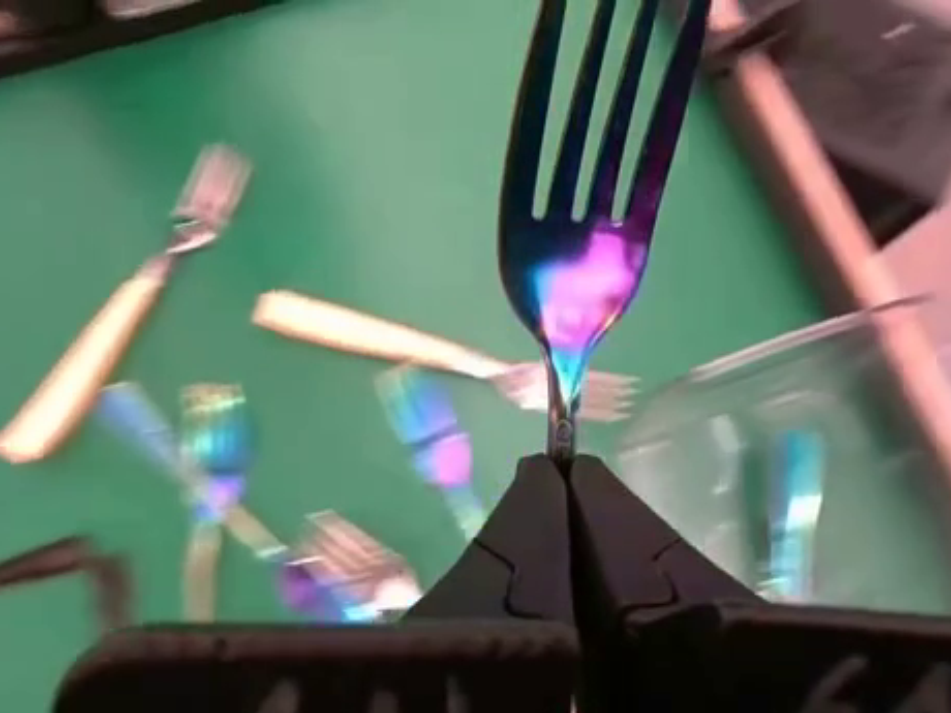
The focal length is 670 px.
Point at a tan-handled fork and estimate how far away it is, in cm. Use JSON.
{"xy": [56, 406], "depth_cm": 35.8}
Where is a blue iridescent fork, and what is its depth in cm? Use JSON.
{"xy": [571, 259], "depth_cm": 11.0}
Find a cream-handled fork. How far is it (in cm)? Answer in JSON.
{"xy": [304, 319], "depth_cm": 38.0}
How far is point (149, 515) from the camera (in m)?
0.35
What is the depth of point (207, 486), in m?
0.36
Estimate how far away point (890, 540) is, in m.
0.36
